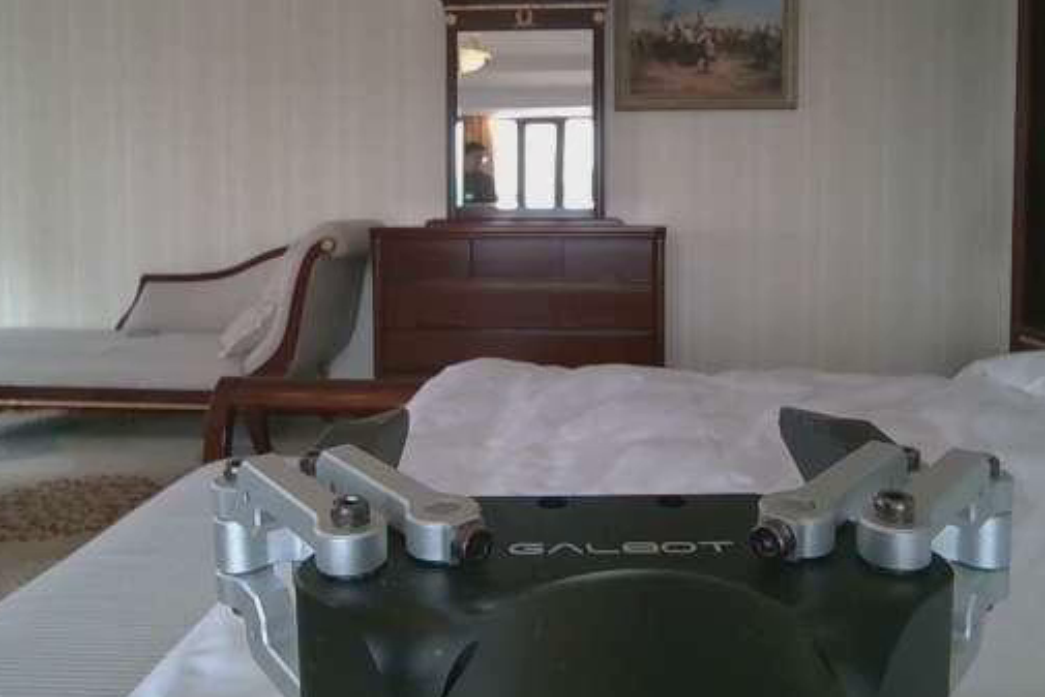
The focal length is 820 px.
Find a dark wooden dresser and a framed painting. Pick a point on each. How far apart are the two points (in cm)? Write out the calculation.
Dark wooden dresser: pixel (518, 294), depth ≈ 317.8 cm
Framed painting: pixel (704, 40), depth ≈ 356.9 cm
Difference across the image ≈ 134.9 cm
Depth difference = 356.9 - 317.8 = 39.1 cm
Total distance = √(difference across the image² + depth difference²) = √(134.9² + 39.1²) = 140.5 cm
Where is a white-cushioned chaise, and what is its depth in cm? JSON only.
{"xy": [114, 342], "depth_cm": 336.4}
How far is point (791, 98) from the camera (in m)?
3.561
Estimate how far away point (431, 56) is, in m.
3.633
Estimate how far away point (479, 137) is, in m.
3.602
